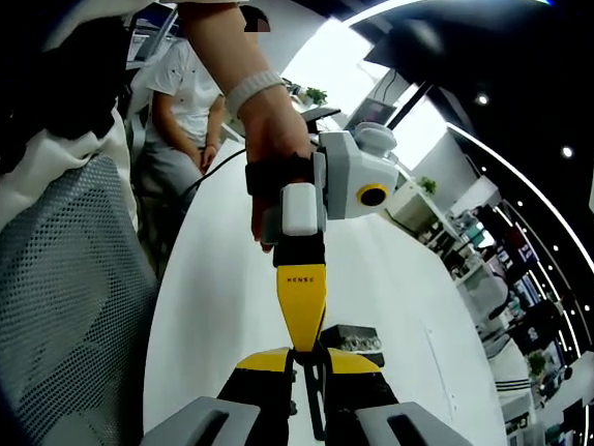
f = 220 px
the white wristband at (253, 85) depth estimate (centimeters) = 18.6
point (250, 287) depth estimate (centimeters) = 28.0
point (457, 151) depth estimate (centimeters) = 427.7
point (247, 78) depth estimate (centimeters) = 18.6
